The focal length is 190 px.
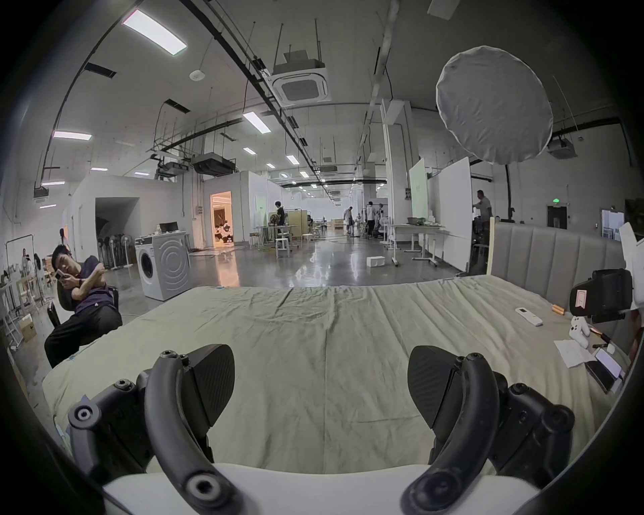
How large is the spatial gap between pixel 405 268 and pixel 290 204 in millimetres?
5724

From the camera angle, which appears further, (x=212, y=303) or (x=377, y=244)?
(x=377, y=244)

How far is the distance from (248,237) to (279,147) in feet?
12.662

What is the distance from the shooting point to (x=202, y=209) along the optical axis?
665.3 cm

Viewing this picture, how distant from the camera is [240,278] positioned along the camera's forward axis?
3.114m

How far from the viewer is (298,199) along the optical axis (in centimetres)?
752.2

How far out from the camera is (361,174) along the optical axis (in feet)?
23.560

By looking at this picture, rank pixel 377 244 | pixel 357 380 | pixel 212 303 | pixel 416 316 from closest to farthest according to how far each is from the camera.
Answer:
pixel 357 380
pixel 416 316
pixel 212 303
pixel 377 244

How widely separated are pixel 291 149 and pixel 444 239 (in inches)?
255.84

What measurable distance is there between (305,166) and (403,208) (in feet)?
14.950

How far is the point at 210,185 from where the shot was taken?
6.632 m

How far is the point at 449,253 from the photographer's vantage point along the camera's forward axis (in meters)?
2.929

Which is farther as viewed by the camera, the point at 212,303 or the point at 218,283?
the point at 218,283

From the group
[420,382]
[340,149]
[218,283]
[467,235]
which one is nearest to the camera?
[420,382]

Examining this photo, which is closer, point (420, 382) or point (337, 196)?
point (420, 382)

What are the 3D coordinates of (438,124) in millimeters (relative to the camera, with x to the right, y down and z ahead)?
(4397, -5073, 5163)

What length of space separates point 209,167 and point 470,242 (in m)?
7.715

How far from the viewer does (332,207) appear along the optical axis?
24.164 feet

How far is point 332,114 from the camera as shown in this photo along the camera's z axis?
5.553 meters

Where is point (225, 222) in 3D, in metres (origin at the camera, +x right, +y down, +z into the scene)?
(-3.853, -1.420, 6.954)

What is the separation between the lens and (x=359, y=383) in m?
0.363

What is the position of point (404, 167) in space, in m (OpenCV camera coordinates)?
(2.617, -2.908, 5.296)

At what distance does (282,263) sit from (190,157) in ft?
19.555
